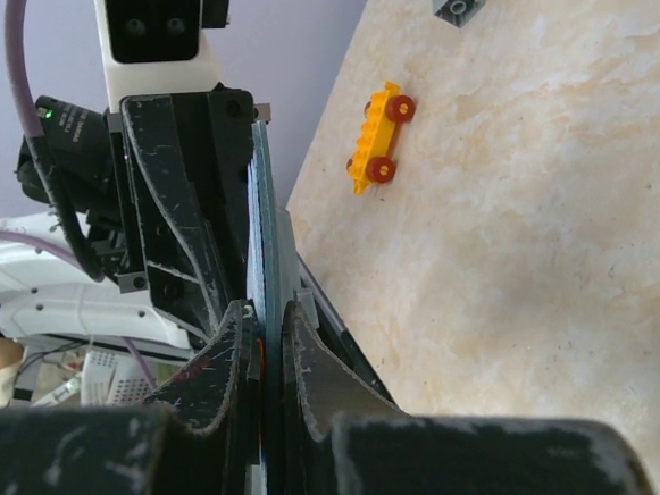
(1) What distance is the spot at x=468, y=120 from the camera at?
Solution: 42.7 centimetres
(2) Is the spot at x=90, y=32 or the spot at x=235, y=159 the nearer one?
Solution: The spot at x=235, y=159
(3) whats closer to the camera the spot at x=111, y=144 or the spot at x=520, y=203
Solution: The spot at x=111, y=144
